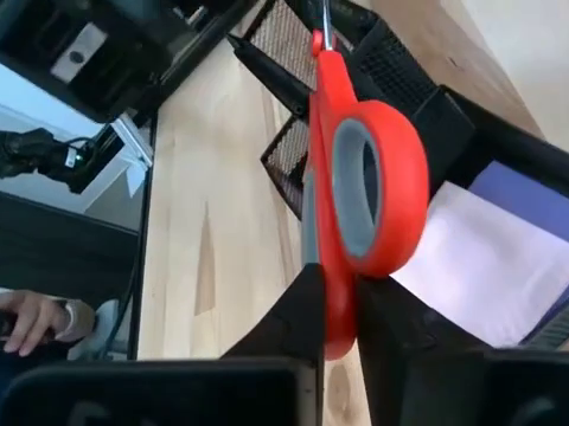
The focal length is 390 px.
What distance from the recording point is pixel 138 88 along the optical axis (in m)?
0.18

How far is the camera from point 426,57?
0.25 metres

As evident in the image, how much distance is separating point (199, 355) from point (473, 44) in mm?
308

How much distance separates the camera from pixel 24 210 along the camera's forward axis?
72.55 inches

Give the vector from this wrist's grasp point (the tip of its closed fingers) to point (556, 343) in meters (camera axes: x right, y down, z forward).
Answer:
(0.091, 0.032, 0.035)

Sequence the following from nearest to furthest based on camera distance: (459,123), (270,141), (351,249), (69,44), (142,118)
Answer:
(351,249), (69,44), (459,123), (270,141), (142,118)

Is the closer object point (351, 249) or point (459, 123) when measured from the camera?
point (351, 249)

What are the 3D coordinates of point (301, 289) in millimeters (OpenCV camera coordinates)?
(4, 17, 86)

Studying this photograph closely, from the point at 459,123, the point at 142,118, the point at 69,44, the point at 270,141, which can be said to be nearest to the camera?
the point at 69,44

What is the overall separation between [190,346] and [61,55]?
0.837 ft

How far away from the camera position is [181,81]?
547mm

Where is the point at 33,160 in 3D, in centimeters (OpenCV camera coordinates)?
(-42.8, -9.0, 67.1)

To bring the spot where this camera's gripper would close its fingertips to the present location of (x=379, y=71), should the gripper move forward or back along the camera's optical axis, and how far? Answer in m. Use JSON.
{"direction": "forward", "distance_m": 0.057}

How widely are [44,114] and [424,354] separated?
10.155ft

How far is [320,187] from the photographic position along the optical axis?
0.359 ft

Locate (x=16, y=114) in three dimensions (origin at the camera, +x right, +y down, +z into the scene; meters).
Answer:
(-1.718, -0.634, 2.520)

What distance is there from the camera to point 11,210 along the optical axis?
179.4 centimetres

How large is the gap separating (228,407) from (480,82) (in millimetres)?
237

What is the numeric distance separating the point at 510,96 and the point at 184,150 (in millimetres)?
365

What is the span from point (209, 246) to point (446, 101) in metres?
0.26

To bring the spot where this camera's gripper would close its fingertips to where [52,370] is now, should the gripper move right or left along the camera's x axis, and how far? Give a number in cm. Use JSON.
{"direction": "left", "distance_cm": 3.6}

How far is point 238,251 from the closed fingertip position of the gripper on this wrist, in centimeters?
23.1

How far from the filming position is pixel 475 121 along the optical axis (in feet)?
0.65

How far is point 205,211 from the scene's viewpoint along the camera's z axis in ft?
1.29

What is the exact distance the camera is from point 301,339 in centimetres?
6.3

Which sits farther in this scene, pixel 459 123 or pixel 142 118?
pixel 142 118

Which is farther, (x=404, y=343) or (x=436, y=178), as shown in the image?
(x=436, y=178)
